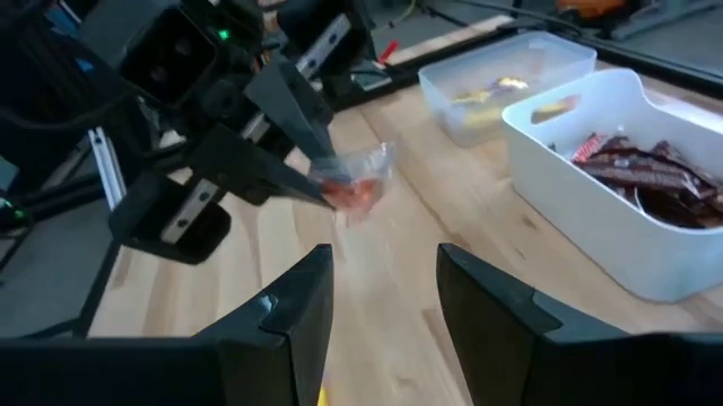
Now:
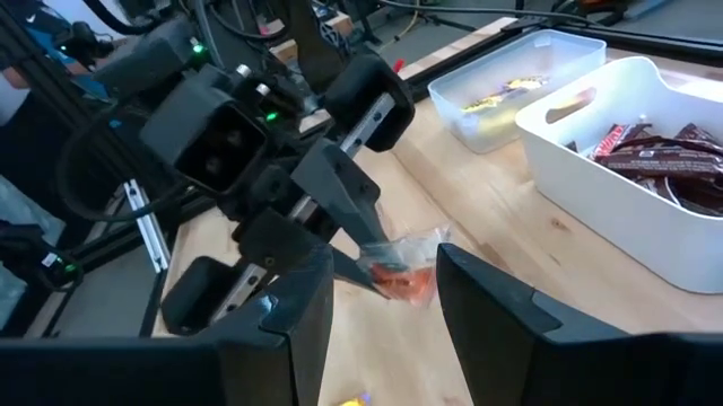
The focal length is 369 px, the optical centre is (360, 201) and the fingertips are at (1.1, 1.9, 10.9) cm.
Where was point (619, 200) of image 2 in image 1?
[591, 204]
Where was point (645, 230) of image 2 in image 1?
[611, 236]
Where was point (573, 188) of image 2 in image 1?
[548, 189]
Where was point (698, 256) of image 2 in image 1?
[656, 264]
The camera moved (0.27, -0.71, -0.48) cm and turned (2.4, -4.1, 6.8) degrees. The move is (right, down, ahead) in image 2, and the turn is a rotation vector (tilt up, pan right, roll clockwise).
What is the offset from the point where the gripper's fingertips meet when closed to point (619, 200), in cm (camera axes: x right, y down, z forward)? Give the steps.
Match in image 1: (591, 204)
Lens distortion: small, but the parallax is too slight for a reliable depth
Depth: about 25.7 cm
Right of the camera: about 18.3 cm
Down from the camera: about -0.1 cm
From the fingertips = (right, down, depth) - fingertips = (18.3, -0.1, 25.7) - (1.1, 1.9, 10.9) = (17.2, -2.0, 14.8) cm
Between the fingers? no
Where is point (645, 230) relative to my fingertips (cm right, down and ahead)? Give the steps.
Match in image 1: (611, 236)
Lens distortion: small, but the parallax is too slight for a reliable depth
Depth: about 24.9 cm
Right of the camera: about 19.5 cm
Down from the camera: about 2.0 cm
From the fingertips = (right, down, depth) - fingertips = (19.5, 2.0, 24.9) - (1.1, 1.9, 10.9) = (18.4, 0.1, 14.0) cm
Between the fingers? no
